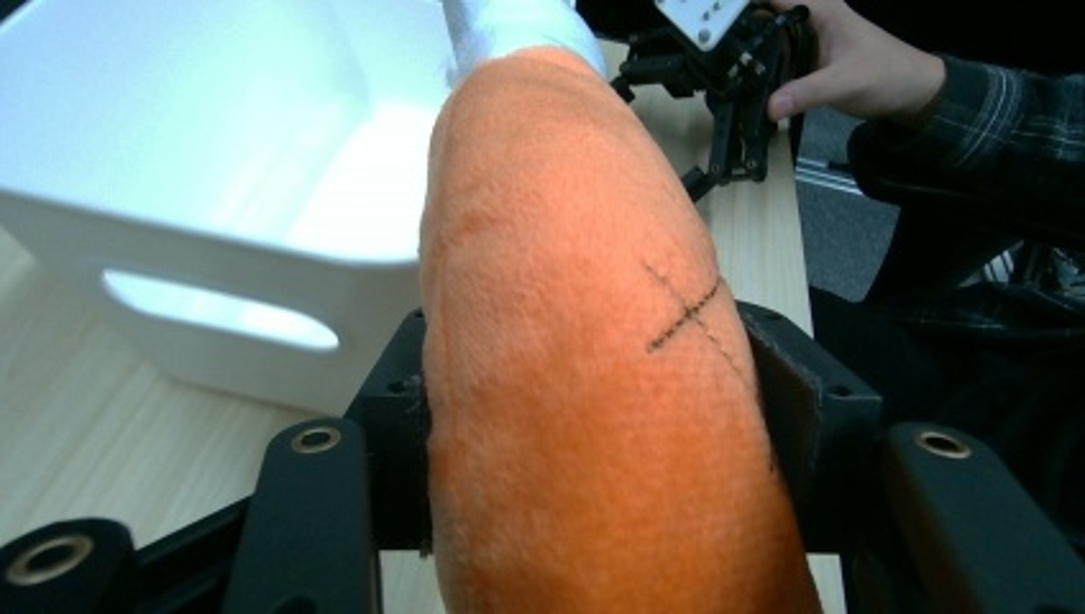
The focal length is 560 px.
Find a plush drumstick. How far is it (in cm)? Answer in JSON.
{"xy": [607, 495], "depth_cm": 6.3}
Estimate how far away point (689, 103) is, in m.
0.46
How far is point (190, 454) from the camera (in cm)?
26.4
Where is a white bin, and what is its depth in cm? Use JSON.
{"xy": [216, 124], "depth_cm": 30.9}
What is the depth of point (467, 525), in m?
0.07
